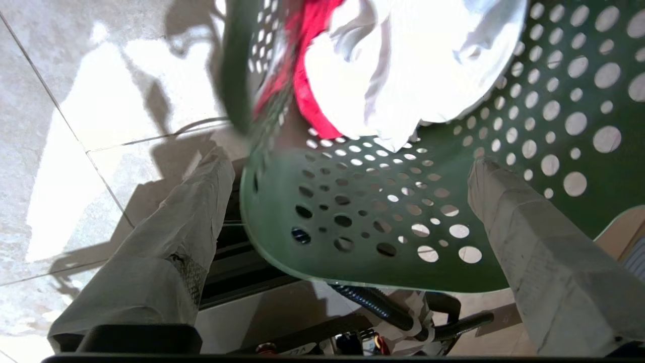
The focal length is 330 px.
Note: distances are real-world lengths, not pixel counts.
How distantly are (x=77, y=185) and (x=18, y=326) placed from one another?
307 millimetres

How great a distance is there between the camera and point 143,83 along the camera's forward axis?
0.454 m

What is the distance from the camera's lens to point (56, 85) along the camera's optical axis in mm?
420

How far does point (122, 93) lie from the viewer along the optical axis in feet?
1.478

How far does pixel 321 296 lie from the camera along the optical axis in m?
0.417

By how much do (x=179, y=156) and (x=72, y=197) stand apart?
0.550 ft

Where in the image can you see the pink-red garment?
(307, 85)

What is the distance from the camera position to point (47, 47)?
0.398m

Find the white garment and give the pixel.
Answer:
[418,61]

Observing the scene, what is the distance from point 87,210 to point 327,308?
0.404 m

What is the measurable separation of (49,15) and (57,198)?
10.08 inches

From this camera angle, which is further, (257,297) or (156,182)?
(156,182)

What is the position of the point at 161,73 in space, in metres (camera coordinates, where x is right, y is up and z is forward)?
(-0.224, 0.155, 0.456)

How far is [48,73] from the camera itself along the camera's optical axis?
412 mm

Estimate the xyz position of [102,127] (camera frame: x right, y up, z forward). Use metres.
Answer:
(-0.312, 0.082, 0.463)

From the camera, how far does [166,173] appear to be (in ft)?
1.743

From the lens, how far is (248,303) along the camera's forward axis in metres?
0.385
